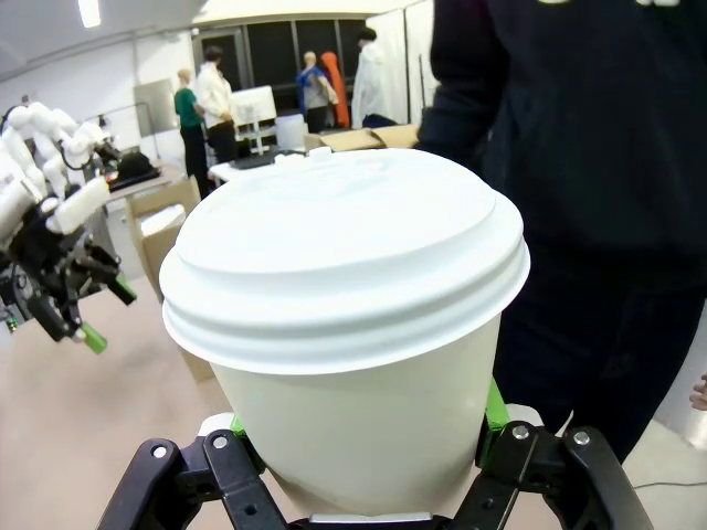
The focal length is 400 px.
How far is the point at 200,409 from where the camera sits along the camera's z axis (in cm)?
42.6

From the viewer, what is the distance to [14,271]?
1.46 meters

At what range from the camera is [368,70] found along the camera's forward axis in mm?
3351

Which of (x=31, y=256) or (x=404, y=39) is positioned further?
(x=404, y=39)

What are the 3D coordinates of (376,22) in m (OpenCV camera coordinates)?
(0.329, -3.716, 5.134)

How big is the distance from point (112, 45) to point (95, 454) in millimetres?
6597

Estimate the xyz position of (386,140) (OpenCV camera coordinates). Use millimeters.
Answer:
(145, -600, 1741)

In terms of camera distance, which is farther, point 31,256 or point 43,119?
point 43,119

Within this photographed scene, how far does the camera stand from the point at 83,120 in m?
4.78

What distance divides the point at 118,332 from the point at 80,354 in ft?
0.26

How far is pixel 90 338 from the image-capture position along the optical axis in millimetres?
374

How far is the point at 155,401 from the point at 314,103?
18.575ft

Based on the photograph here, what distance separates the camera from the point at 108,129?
508.1 centimetres

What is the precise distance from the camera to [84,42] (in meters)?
4.15

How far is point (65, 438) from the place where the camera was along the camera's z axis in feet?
1.24

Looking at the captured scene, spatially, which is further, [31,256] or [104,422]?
[104,422]

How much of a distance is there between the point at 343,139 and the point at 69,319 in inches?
61.51
